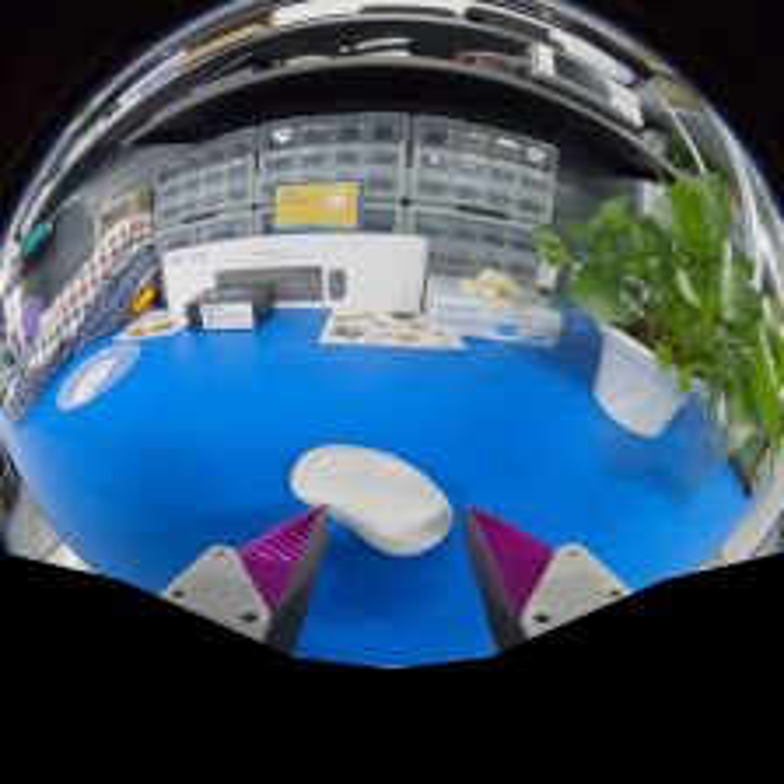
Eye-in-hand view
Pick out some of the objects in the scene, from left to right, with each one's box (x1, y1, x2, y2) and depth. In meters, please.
1. paper sticker sheet: [116, 312, 186, 340], 0.480 m
2. clear plastic drawer cabinet: [154, 130, 256, 228], 0.416 m
3. clear plastic drawer cabinet: [158, 210, 256, 256], 0.481 m
4. white keyboard box: [164, 234, 427, 312], 0.483 m
5. small black box: [186, 284, 276, 329], 0.423 m
6. clear plastic drawer cabinet: [256, 112, 410, 203], 0.410 m
7. clear plastic drawer cabinet: [256, 203, 402, 234], 0.488 m
8. yellow card: [273, 182, 360, 231], 0.418 m
9. white computer mouse: [290, 444, 452, 556], 0.190 m
10. paper sticker sheet: [318, 312, 466, 350], 0.464 m
11. clear plastic drawer cabinet: [406, 206, 542, 290], 0.514 m
12. clear plastic drawer cabinet: [410, 116, 556, 224], 0.422 m
13. white blue tissue box: [424, 276, 564, 346], 0.443 m

